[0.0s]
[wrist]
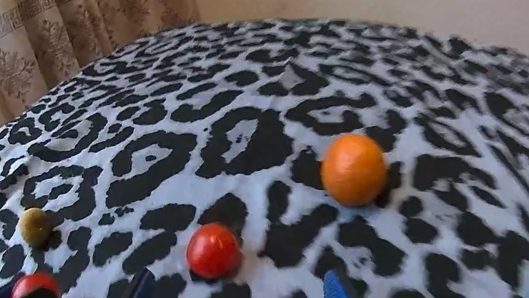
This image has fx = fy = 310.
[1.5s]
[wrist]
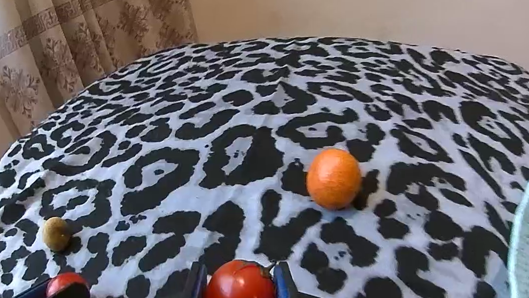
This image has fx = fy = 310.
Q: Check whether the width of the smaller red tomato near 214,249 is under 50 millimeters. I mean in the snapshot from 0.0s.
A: yes
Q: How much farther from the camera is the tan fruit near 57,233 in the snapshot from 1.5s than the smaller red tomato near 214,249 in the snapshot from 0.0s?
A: 70 millimeters
